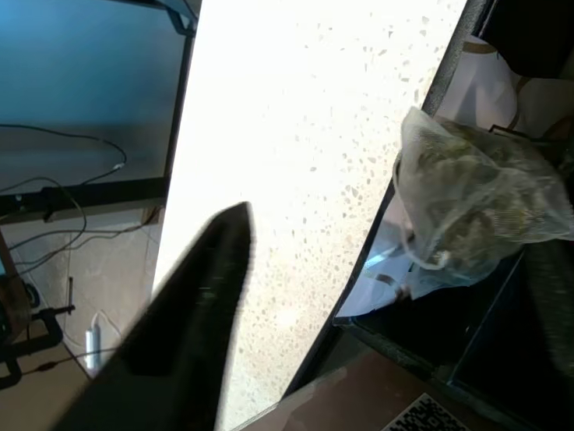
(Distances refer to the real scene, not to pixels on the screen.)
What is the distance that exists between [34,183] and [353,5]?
1.61m

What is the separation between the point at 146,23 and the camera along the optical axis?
65.09 inches

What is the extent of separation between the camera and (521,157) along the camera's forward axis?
0.408ft

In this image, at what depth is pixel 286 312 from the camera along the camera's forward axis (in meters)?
0.33

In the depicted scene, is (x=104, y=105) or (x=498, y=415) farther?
(x=104, y=105)

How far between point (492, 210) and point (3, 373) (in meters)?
1.02

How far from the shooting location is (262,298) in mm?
341

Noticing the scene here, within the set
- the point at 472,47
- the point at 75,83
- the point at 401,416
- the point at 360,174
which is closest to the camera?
the point at 472,47

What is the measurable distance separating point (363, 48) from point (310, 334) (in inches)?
6.61

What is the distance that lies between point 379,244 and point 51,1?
1.57 m

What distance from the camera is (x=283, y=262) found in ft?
1.06

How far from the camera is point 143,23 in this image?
5.401ft

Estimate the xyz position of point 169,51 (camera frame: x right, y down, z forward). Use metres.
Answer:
(-0.369, -0.528, 1.741)

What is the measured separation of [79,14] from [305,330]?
147.9 cm

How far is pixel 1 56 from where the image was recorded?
4.784 ft

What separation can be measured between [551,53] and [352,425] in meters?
0.13

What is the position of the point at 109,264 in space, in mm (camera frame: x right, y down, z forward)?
(-739, 212, 2258)

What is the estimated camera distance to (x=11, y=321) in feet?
2.95

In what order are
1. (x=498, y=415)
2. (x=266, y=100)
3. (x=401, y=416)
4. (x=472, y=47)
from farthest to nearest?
(x=266, y=100) → (x=401, y=416) → (x=498, y=415) → (x=472, y=47)

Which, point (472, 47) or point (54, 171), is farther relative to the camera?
point (54, 171)

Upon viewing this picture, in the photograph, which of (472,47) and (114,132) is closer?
(472,47)

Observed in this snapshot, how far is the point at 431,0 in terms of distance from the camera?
231 mm

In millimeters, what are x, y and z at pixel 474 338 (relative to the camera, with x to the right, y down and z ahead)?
(56, 36, 144)
